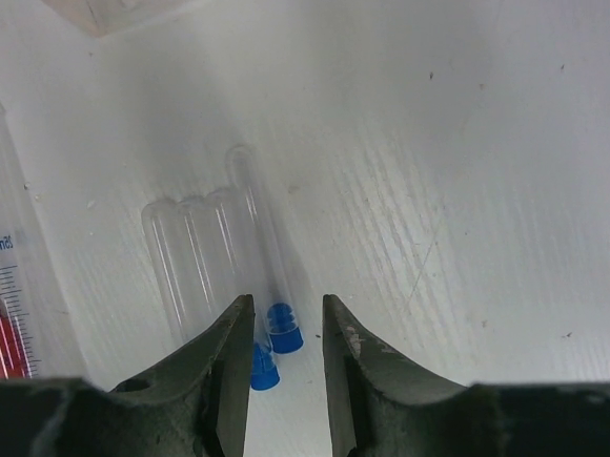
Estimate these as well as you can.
Scanning the image right to left, which of the blue cap at column 284, row 328 or the red rod at column 1, row 347 would the arm reach last?
A) the blue cap
B) the red rod
B) the red rod
Sweeping your eyes across this photo in one direction, from which side, left or right, should you start so that the measuring tube at column 13, row 273 is seen before the blue cap at column 284, row 328?
A) left
B) right
A) left
Should a centred tool travel away from or towards the right side of the frame to grab the red rod at column 1, row 347?
A) towards
B) away from
B) away from
